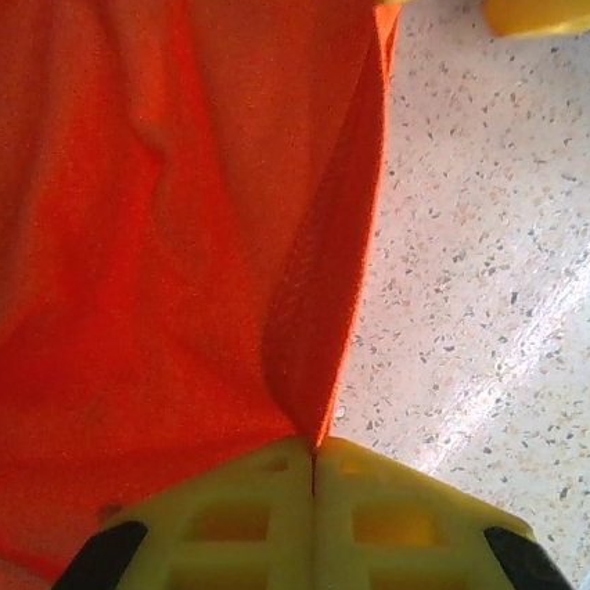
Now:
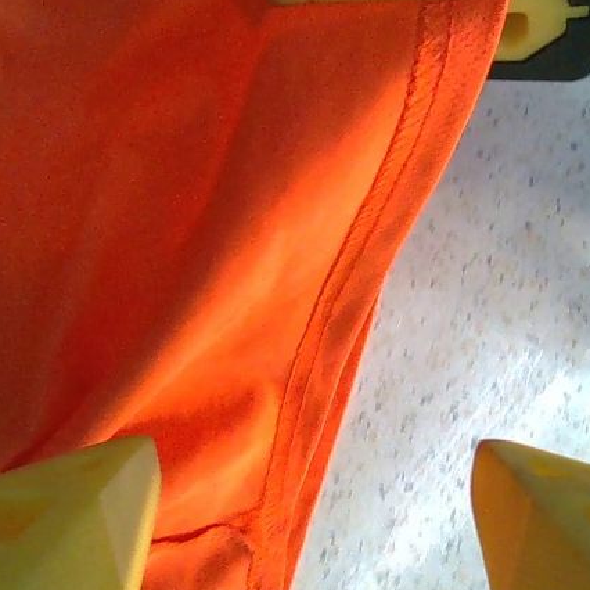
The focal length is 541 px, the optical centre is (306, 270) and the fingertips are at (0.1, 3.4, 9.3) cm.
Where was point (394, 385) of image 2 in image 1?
[422, 247]
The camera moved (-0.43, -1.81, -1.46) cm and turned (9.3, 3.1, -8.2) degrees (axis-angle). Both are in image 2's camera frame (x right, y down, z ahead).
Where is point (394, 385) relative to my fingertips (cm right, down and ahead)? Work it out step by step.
In image 1: (422, 247)
Lens distortion: small
Corrected for the turn = (422, 247) rotated by (-9.3, -3.1, 8.2) degrees = (388, 349)
Shift in y = 349 − 385 = -36 px
Pixels from centre = 349 − 270 = 79 px
Depth = (focal length × move down − pixels from centre × move ahead) / shift = (541 × (-1.81) − 79 × (-1.46)) / (-36) = (-979.21 − (-115.34)) / (-36) = -863.87 / (-36) = 24.0 cm
Right of the camera = (x − centre x) × depth / focal length = (394 − 306) × 24.0 / 541 = 3.9 cm
Down from the camera = (y − centre y) × depth / focal length = (385 − 270) × 24.0 / 541 = 5.1 cm
Offset = (right, down, depth) − fingertips = (3.9, 5.1, 24.0) − (0.1, 3.4, 9.3) = (3.8, 1.7, 14.7) cm
Between the fingers? no
